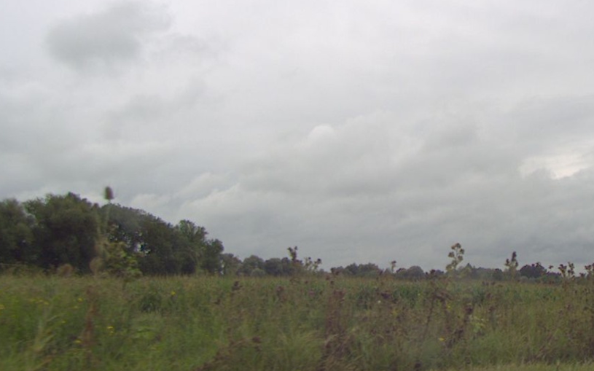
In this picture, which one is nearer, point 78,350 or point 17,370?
point 17,370

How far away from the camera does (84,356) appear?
3738 mm

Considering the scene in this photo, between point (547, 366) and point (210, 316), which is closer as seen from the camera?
point (547, 366)

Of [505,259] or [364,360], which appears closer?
[364,360]

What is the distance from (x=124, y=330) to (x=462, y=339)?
2037 mm

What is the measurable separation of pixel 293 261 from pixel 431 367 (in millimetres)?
1030

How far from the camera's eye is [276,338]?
3977 millimetres

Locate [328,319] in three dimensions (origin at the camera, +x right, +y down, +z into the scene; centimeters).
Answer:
(18, 76, 419)

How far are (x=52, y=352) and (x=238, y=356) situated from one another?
903 millimetres

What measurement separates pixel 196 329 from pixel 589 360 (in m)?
2.57

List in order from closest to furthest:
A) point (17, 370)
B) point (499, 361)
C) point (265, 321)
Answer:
point (17, 370)
point (499, 361)
point (265, 321)

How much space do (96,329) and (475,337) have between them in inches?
89.5

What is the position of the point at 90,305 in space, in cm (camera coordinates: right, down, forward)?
(-105, 60, 383)

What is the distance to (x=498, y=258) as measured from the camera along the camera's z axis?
16.6 feet

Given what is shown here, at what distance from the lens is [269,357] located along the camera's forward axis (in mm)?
3847

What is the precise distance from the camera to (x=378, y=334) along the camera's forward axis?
4268 mm

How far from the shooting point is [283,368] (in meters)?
3.75

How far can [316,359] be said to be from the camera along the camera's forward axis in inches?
151

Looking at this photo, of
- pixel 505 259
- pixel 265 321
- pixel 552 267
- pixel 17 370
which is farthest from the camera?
pixel 552 267

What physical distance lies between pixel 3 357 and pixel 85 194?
0.86m

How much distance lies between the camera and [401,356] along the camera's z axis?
13.3 feet

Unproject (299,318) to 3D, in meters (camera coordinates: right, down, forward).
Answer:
(0.02, 0.75, 4.22)

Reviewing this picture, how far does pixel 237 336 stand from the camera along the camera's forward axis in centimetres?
381
